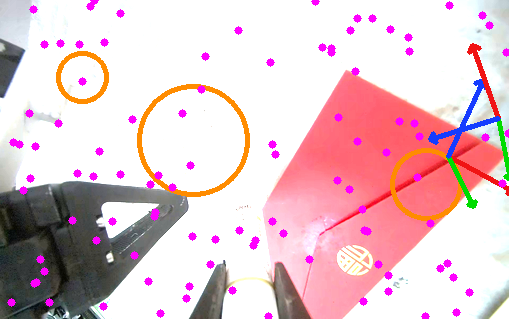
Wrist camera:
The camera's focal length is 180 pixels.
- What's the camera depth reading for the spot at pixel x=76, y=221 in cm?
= 9.6
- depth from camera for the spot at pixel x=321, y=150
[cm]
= 14.6
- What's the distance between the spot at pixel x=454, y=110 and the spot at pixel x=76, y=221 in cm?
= 23.8
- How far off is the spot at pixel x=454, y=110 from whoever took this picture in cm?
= 11.8
